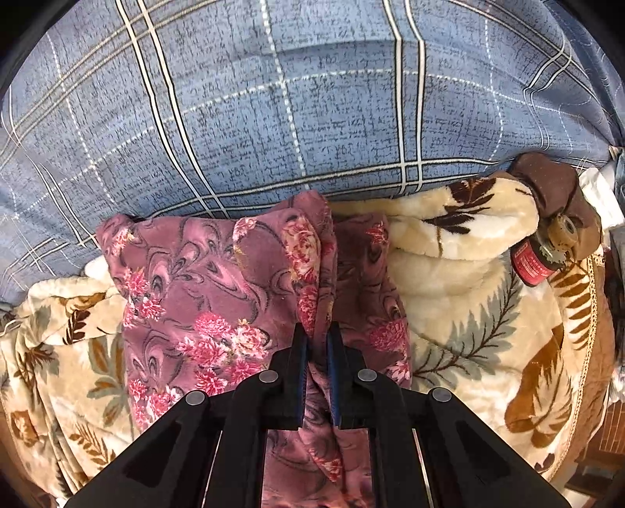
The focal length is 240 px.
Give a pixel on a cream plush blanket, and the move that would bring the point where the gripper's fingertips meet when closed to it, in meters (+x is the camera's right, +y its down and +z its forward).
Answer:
[461, 313], offset (0.138, 0.012, 0.060)

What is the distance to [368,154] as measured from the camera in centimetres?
16.4

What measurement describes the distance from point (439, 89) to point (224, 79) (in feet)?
0.467

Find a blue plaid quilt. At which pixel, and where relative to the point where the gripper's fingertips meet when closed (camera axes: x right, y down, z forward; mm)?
(313,110), offset (0, -133, 2)

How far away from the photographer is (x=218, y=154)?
0.148 meters

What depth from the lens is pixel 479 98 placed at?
11.9cm

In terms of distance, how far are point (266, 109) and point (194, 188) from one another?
8.4 cm

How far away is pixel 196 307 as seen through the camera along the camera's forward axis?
166 millimetres

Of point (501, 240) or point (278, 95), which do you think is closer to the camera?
point (278, 95)

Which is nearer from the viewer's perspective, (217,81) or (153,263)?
(217,81)

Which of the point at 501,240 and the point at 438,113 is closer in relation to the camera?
the point at 438,113

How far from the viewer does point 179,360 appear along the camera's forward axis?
0.565ft

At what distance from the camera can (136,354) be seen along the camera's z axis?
0.179m

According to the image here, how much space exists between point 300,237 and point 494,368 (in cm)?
22.4

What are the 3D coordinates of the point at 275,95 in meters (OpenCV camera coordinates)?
(-0.023, -0.103, 0.121)

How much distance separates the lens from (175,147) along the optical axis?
13.5cm

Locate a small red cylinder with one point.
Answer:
(532, 263)

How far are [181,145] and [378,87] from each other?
0.137 meters

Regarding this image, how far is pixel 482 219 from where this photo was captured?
19.4 cm

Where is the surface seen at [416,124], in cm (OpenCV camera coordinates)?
(7.6, -10.1, 14.4)
